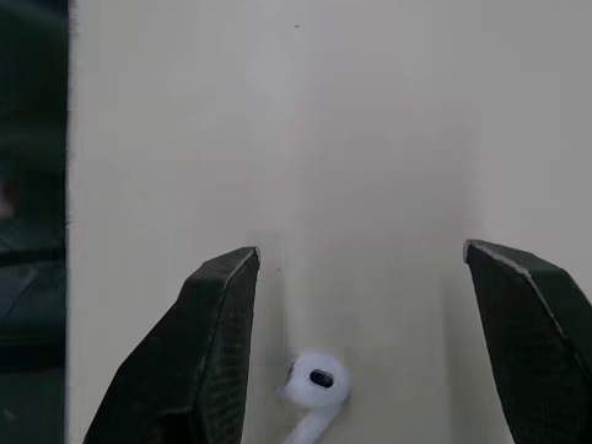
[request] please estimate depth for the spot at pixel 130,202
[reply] The camera is 5.4 inches from the spot at pixel 130,202.
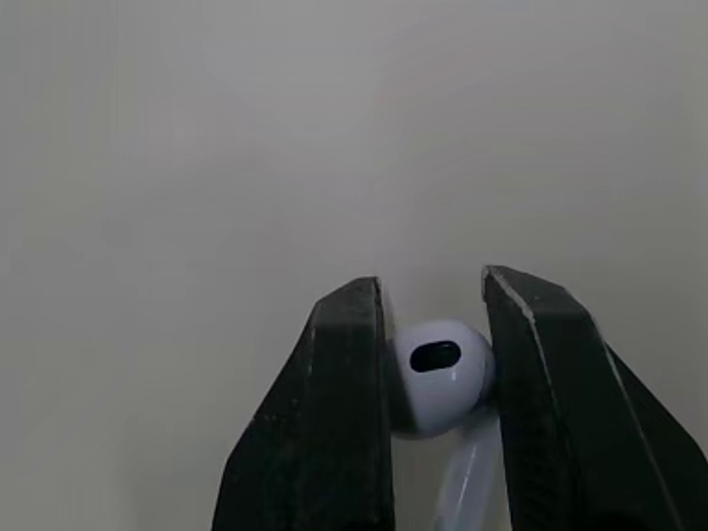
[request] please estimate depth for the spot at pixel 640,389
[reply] The camera is 2.9 inches from the spot at pixel 640,389.
